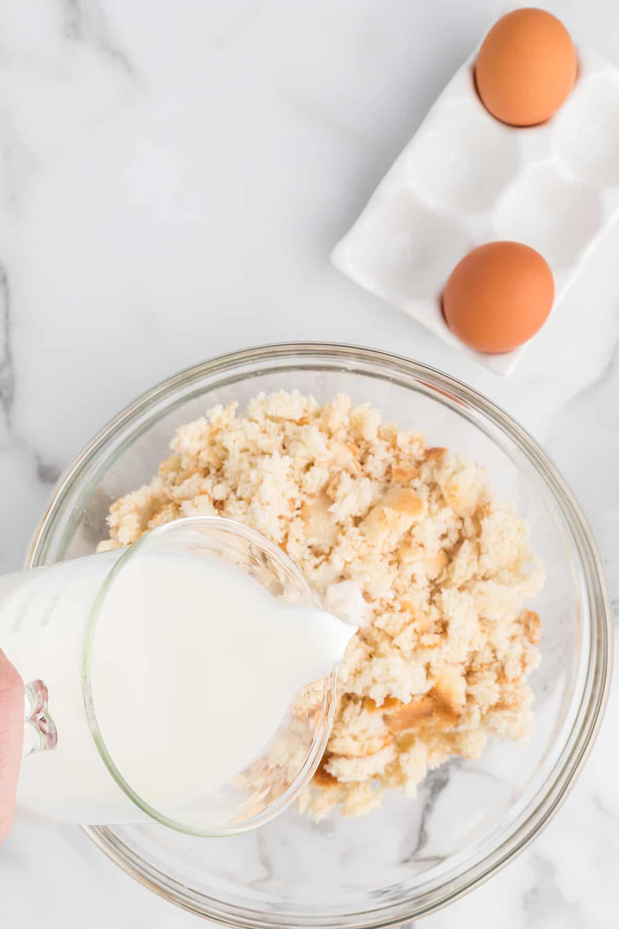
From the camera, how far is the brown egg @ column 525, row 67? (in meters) Close to 0.495 m.
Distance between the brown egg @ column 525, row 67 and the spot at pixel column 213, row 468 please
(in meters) My estimate is 0.216 m.
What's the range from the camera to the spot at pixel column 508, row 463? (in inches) Its depth is about 20.2 in.
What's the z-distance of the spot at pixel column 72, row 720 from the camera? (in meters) It's about 0.366 m away.
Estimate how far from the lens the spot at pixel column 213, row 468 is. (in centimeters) I'd estimate 48.4 cm.
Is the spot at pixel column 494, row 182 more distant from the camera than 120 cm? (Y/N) N
